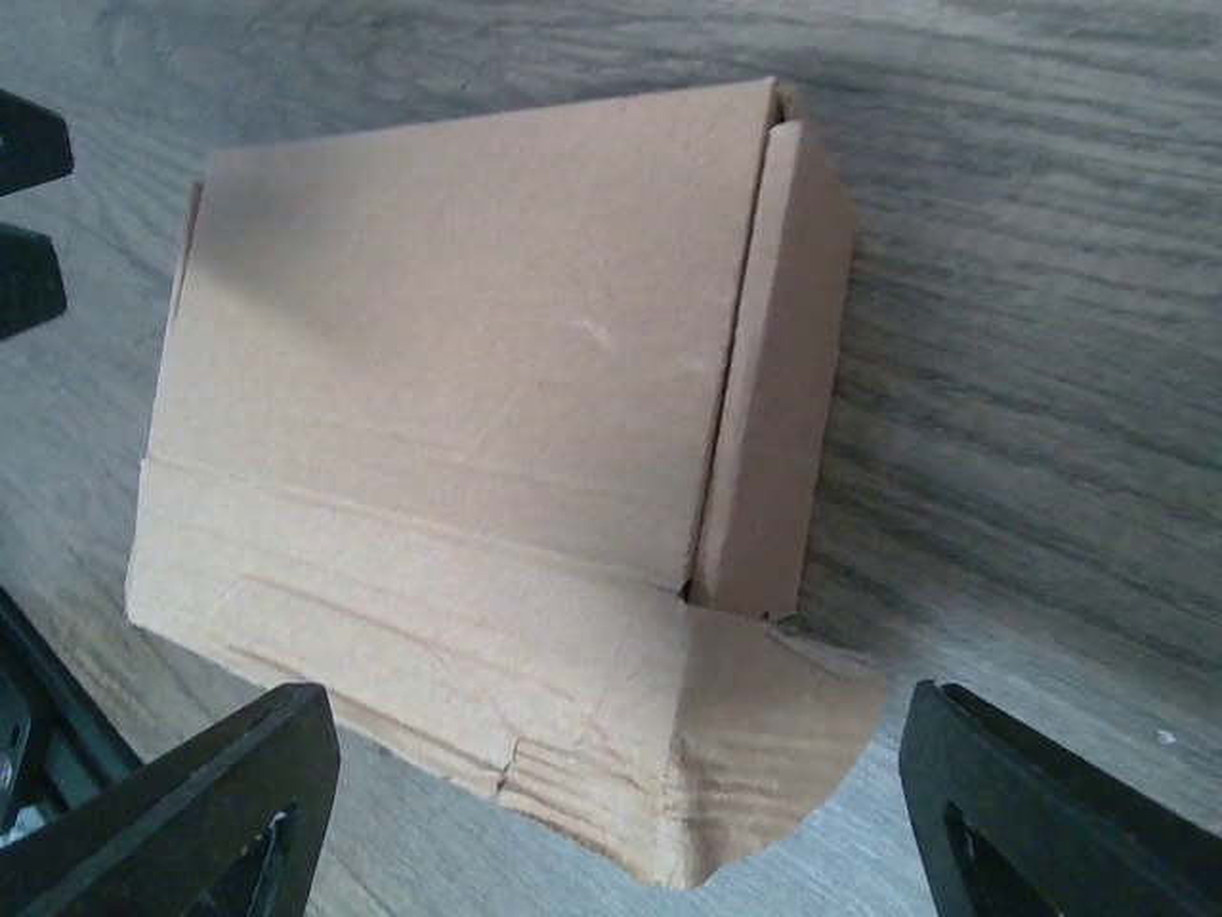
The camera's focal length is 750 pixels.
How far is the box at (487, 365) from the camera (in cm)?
15.6
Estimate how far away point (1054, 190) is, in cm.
14.9
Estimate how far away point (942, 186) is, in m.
0.160
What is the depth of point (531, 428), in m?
0.146
